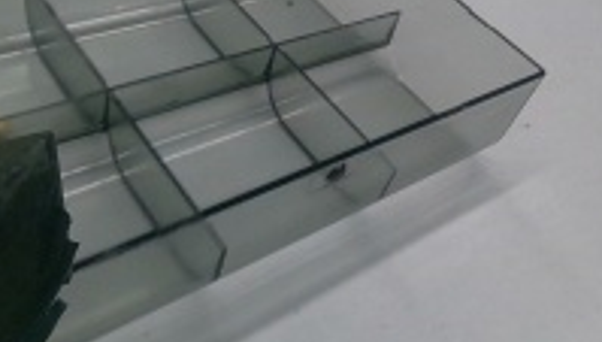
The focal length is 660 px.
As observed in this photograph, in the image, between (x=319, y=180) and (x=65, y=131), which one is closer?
(x=319, y=180)

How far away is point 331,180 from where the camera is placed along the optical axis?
166mm

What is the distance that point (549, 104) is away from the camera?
27.7 centimetres

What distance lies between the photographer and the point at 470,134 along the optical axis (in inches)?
8.29

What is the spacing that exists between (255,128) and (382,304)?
0.073m

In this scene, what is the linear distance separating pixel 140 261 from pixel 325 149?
0.091 meters

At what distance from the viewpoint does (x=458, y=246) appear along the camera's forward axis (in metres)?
0.212

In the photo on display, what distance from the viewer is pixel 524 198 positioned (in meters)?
0.235

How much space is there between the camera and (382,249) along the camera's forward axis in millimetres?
204

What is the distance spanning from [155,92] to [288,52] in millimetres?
50

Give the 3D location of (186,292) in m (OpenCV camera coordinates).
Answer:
(-0.029, 0.031, 0.169)

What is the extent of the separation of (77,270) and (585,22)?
30.2 centimetres

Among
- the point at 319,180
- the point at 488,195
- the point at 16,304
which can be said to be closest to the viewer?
the point at 16,304

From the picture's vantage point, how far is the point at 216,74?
8.24 inches

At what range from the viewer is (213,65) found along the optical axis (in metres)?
0.204

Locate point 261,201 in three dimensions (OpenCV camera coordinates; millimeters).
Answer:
(-9, 7, 151)

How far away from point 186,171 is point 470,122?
0.292 feet

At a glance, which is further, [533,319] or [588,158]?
[588,158]

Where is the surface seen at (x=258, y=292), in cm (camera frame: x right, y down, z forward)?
(-1.2, 3.3, 18.4)

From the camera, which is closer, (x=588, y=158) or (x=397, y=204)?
(x=397, y=204)

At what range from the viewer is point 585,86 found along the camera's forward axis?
0.962ft

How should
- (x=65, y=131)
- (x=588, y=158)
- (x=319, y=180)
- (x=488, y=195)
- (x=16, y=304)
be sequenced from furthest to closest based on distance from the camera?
(x=588, y=158) > (x=488, y=195) > (x=65, y=131) > (x=319, y=180) > (x=16, y=304)

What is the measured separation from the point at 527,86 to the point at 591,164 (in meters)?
0.069
